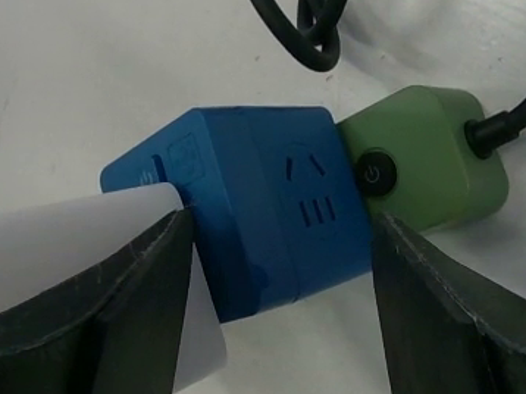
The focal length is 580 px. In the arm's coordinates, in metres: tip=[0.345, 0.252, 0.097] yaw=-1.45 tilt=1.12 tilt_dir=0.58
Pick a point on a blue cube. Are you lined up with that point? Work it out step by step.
Blue cube: pixel (259, 199)
Where the gripper would land if lowered straight down: (438, 216)
Error right in the image ≈ -0.011 m
Error up in the image ≈ 0.007 m
Image right, in the arm's axes = (cos(yaw), sin(yaw)) = (cos(-1.45), sin(-1.45)) = (0.121, -0.993)
Image up, in the arm's axes = (-sin(yaw), cos(yaw)) = (0.993, 0.121)
Move = error right × image right + error up × image up = -0.011 × (0.121, -0.993) + 0.007 × (0.993, 0.121) = (0.006, 0.012) m
Goal = tip + move = (0.345, 0.252) + (0.006, 0.012) = (0.351, 0.264) m
Distance to move = √(0.006² + 0.012²) = 0.013 m
Lined up (within 0.02 m)? 0.013 < 0.02, so yes
